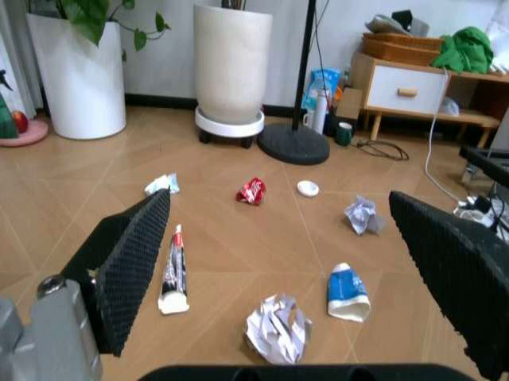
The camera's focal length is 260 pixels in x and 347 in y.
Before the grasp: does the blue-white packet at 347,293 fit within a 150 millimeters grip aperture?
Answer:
Yes.
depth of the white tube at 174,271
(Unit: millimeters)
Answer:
682 millimeters.
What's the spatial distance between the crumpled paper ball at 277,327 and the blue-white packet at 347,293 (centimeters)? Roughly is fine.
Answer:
25 centimeters.
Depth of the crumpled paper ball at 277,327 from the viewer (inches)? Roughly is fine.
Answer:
21 inches.
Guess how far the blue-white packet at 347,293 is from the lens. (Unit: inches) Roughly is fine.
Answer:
27 inches.
